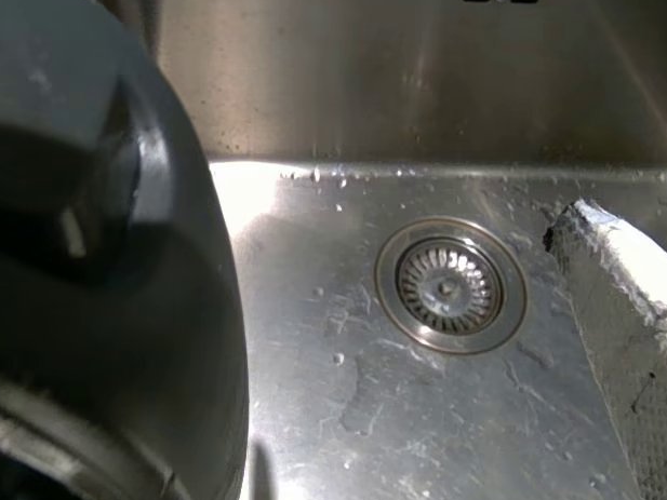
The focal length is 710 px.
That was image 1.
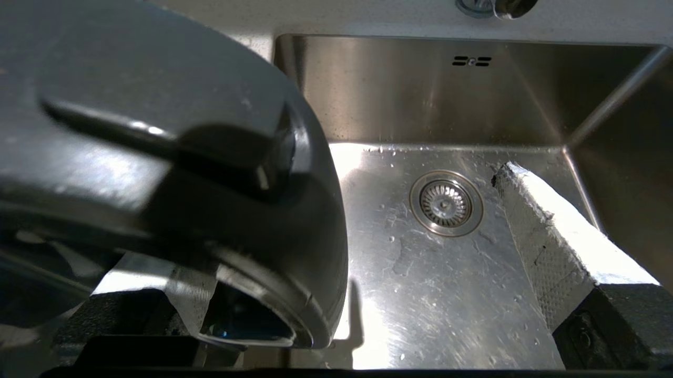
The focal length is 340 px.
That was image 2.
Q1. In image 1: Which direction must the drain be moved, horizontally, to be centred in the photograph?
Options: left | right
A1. left

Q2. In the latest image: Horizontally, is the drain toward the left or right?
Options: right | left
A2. right

